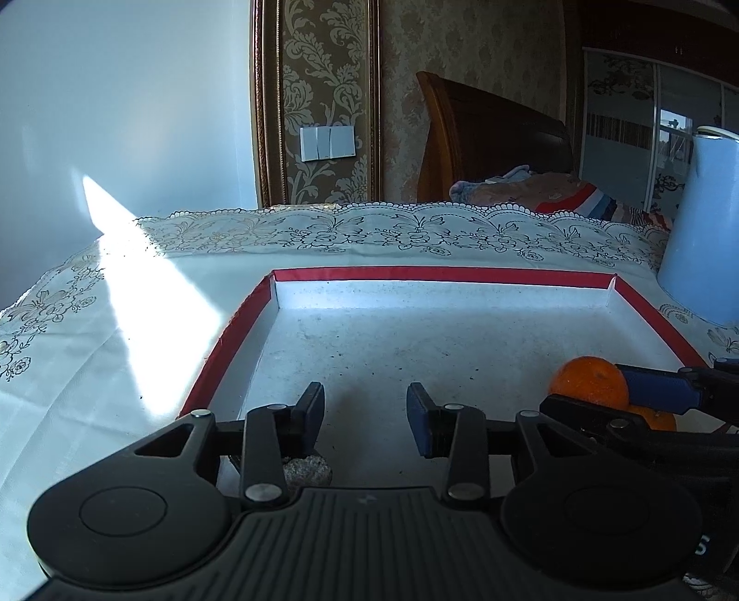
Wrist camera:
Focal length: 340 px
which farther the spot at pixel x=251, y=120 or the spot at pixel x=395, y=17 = spot at pixel x=395, y=17
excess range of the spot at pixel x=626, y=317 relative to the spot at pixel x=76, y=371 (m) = 0.05
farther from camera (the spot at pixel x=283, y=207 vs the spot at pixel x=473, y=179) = spot at pixel x=473, y=179
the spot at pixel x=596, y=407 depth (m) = 0.11
